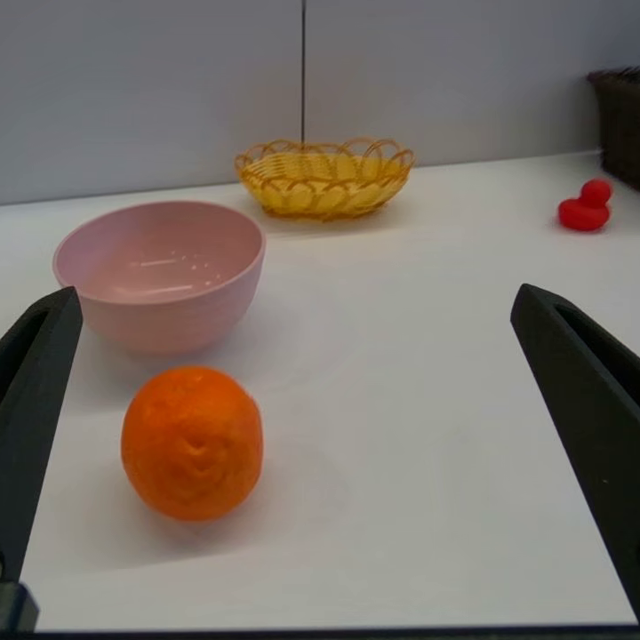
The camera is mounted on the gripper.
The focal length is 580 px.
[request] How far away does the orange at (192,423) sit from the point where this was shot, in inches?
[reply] 10.8
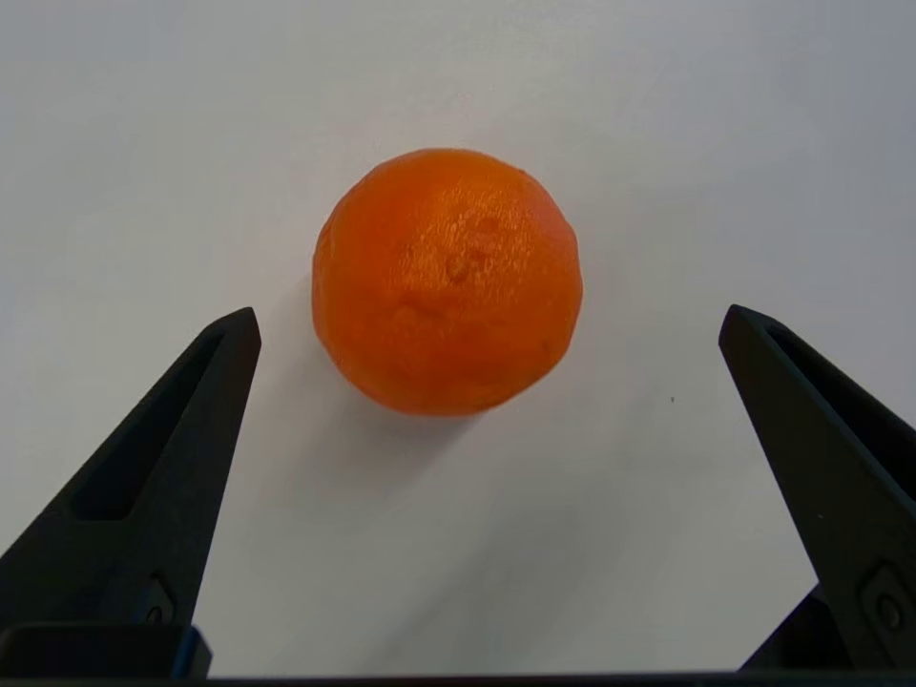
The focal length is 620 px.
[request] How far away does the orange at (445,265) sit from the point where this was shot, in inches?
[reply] 5.5
